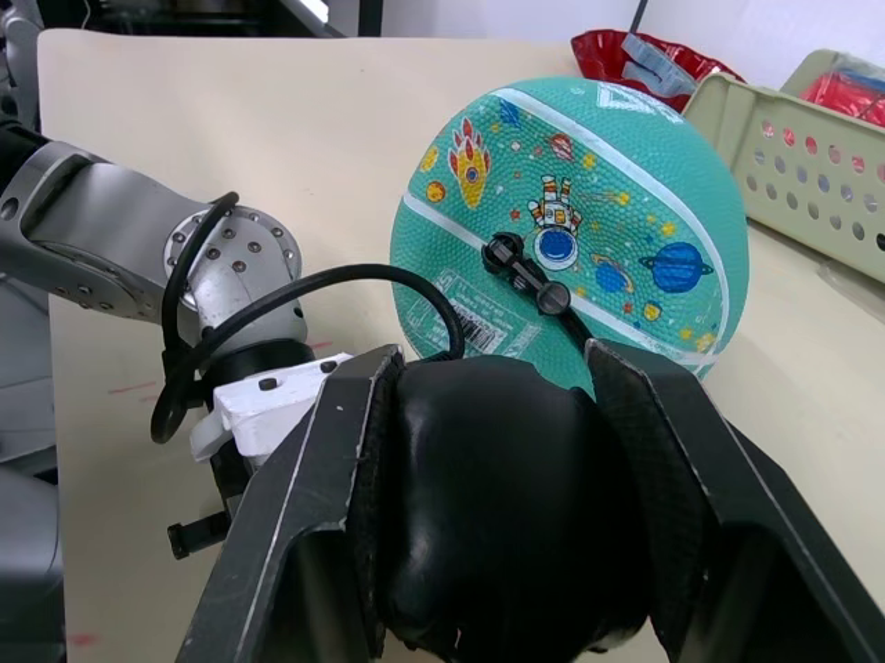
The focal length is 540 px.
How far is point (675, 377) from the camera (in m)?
0.073
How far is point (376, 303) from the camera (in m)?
0.352
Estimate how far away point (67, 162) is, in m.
0.214
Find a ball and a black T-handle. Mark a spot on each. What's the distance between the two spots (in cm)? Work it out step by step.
Ball: at (581, 206), depth ≈ 21.8 cm
Black T-handle: at (498, 511), depth ≈ 6.9 cm
Difference in the image plane ≈ 8.7 cm
Depth difference = 21.8 - 6.9 = 14.9 cm
Straight-line distance = sqrt(difference in the image plane^2 + depth difference^2) = sqrt(8.7^2 + 14.9^2) = 17.3 cm
